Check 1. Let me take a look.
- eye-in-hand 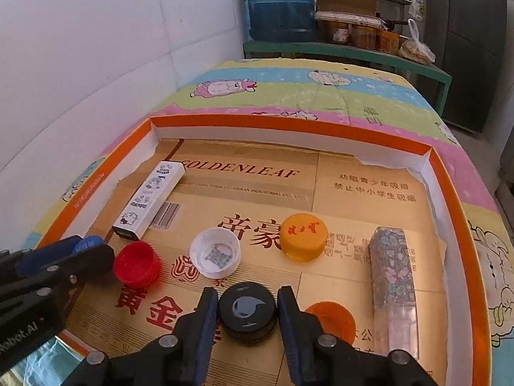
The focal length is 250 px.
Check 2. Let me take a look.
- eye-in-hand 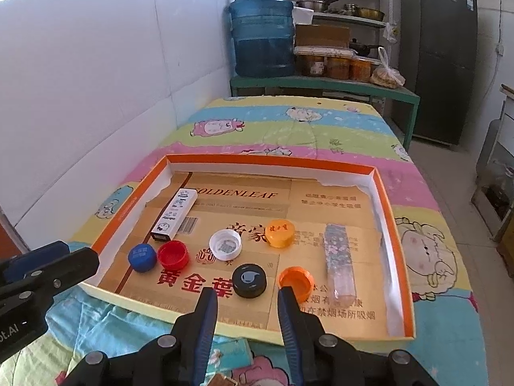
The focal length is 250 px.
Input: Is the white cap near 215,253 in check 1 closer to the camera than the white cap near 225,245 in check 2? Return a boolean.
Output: True
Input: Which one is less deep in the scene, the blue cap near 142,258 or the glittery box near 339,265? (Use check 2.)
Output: The glittery box.
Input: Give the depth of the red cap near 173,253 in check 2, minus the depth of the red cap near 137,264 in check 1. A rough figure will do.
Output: 9 centimeters.
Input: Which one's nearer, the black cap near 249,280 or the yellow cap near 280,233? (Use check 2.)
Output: The black cap.
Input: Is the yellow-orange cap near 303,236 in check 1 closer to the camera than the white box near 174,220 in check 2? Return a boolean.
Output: True
